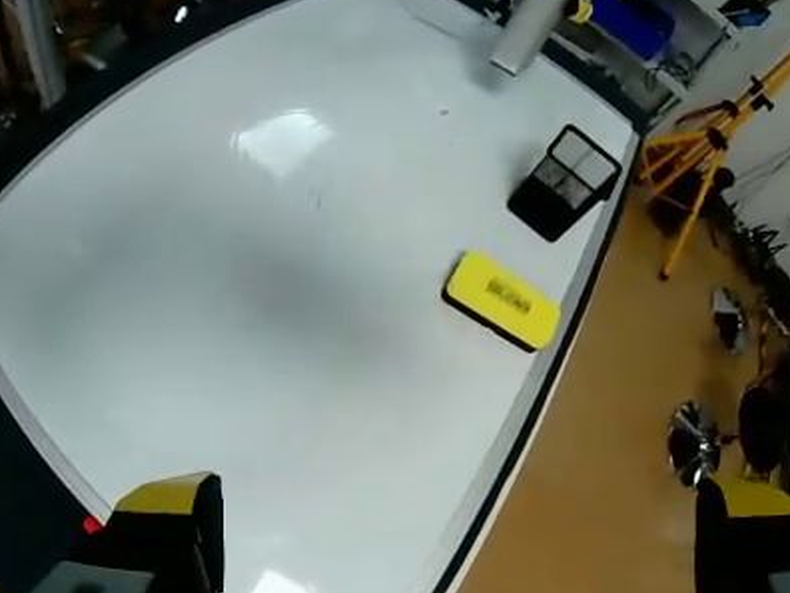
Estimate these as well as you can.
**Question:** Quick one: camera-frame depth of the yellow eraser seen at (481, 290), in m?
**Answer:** That's 0.380 meters.

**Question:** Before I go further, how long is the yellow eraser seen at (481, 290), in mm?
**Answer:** Roughly 113 millimeters at its longest.

